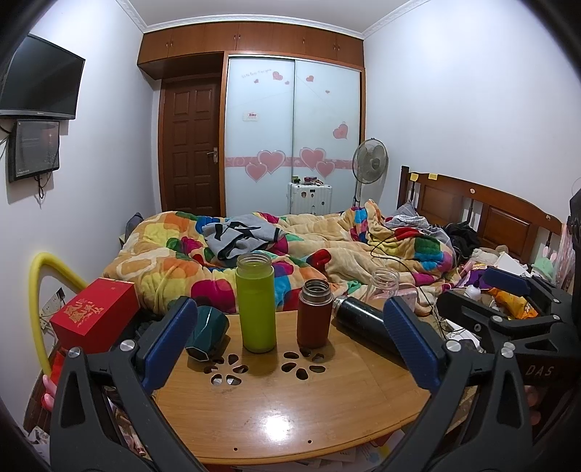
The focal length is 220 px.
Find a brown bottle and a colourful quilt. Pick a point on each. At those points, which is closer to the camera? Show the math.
Brown bottle: at (315, 297), depth ≈ 34.6 cm
Colourful quilt: at (166, 256), depth ≈ 70.7 cm
Depths: 34.6 < 70.7
Closer: brown bottle
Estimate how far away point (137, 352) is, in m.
0.062
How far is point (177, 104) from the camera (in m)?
2.247
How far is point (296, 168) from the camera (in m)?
2.291
